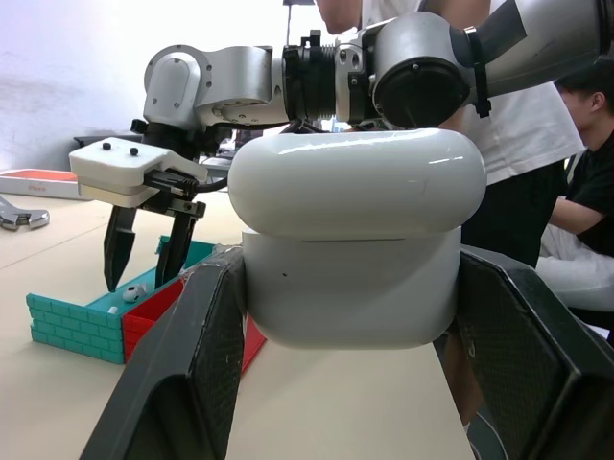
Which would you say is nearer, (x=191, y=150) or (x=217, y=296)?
(x=217, y=296)

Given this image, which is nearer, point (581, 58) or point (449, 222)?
point (449, 222)

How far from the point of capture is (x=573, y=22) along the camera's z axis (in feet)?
0.793

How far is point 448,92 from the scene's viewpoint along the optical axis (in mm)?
269

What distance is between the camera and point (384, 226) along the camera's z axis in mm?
76

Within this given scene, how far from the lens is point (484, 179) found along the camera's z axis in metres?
0.076

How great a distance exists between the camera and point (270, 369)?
251 millimetres

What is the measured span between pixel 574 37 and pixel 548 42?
0.015 meters

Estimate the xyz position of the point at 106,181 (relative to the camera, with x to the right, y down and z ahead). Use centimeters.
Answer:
(-12.0, -3.2, 23.0)

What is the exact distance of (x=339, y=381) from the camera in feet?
0.802

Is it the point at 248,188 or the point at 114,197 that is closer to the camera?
the point at 248,188

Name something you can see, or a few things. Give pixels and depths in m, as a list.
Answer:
- person (536, 145): 0.842 m
- white case (355, 241): 0.083 m

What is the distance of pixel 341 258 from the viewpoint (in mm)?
84

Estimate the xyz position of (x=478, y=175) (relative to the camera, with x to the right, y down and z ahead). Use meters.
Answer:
(0.034, -0.011, 0.074)

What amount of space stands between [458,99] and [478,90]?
0.90 inches

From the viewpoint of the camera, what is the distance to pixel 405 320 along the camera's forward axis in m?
0.084
